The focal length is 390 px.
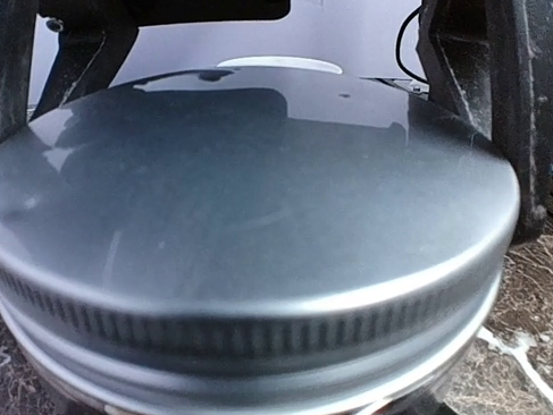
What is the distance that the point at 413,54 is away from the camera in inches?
23.63

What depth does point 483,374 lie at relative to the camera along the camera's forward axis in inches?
5.16

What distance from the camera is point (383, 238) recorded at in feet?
0.129

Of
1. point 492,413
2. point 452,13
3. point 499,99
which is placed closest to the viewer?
point 499,99

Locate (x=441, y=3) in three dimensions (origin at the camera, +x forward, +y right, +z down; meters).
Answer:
(0.079, 0.041, -0.048)

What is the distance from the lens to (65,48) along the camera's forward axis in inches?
3.71

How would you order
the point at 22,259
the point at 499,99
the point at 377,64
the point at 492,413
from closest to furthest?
the point at 22,259, the point at 499,99, the point at 492,413, the point at 377,64

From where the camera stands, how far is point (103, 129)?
5.9cm

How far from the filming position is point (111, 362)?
0.120 feet

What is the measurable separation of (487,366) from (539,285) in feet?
0.239

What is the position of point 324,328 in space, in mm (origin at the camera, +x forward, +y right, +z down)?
(34, 4, 11)

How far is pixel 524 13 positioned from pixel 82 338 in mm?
75

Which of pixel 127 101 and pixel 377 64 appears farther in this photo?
pixel 377 64

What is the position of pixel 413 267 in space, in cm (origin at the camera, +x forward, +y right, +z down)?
(3.7, 1.4, 0.6)

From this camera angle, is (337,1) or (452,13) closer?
(452,13)

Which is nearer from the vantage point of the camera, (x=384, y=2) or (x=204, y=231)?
(x=204, y=231)

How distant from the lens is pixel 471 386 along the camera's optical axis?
0.127 m

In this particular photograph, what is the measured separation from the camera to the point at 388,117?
0.065 metres

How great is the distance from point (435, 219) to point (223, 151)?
0.029m

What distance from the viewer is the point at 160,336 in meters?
0.033

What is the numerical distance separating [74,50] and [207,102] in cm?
5.7

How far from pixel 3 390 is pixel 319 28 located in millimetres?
579

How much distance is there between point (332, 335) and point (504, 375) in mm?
140
